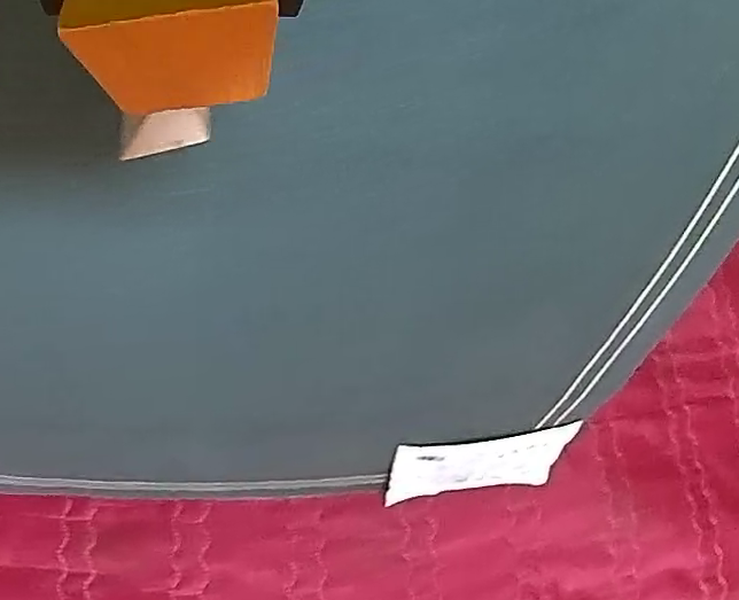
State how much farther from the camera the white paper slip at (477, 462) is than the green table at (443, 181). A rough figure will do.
277mm.
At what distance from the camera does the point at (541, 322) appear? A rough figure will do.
389mm.
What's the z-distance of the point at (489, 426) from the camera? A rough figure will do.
508mm.
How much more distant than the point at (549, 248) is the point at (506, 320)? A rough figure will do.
51mm.
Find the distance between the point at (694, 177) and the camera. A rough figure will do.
303mm.
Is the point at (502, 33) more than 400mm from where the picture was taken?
Nope.
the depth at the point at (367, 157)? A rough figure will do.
258mm.
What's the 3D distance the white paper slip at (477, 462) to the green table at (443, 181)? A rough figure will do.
333mm.
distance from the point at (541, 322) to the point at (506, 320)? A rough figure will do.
24mm.
